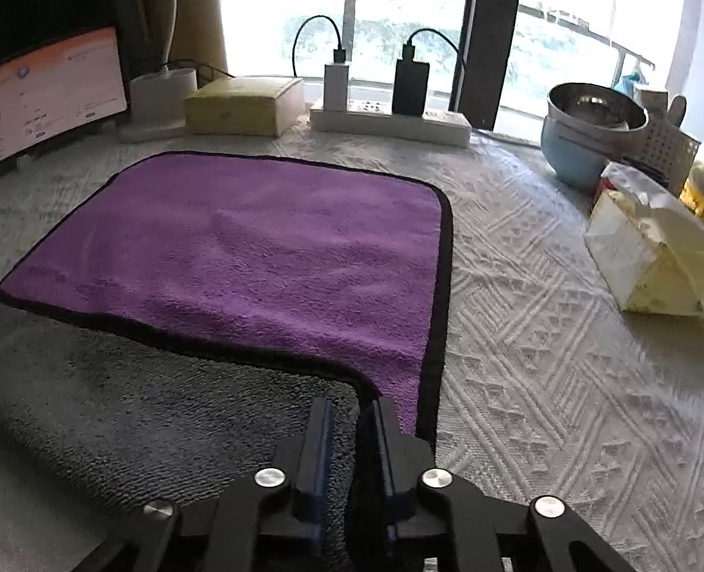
Input: Pick the farther one: the spot at pixel column 583, row 217 or the crumpled yellow tissue pack @ column 660, row 260.
Options: the crumpled yellow tissue pack @ column 660, row 260 | the spot at pixel column 583, row 217
Output: the spot at pixel column 583, row 217
Input: Estimate the camera's range to the spot at pixel column 326, row 411.
Options: 15.3 centimetres | 10.6 centimetres | 22.1 centimetres
Output: 10.6 centimetres
Input: depth of the white embossed cloth @ column 564, row 369
Options: 10.2 centimetres | 16.1 centimetres
Output: 16.1 centimetres
Input: From where this photo was taken, how far away is the spot at pixel column 274, row 557?
Options: 3.4 centimetres | 5.9 centimetres
Output: 5.9 centimetres
Input: Give me the direct distance from the spot at pixel column 583, row 217 to the spot at pixel column 484, row 137.
Options: 19.3 centimetres | 33.6 centimetres
Output: 19.3 centimetres
Input: I want to know how far the spot at pixel column 356, row 216 is from the camera.
Options: 11.9 centimetres | 103.4 centimetres | 24.4 centimetres | 50.2 centimetres
Output: 24.4 centimetres
Input: Tell me whether the spot at pixel column 533, row 115 is closer to the camera than the spot at pixel column 484, row 137.
Options: No | Yes
Output: No
